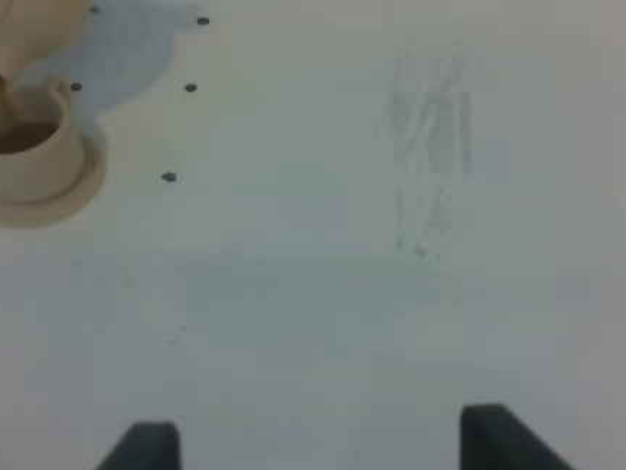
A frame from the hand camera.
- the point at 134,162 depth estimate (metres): 0.498
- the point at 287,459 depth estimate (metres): 0.382
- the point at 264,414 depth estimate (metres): 0.396
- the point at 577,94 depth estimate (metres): 0.523
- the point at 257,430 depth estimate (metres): 0.391
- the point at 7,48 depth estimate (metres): 0.422
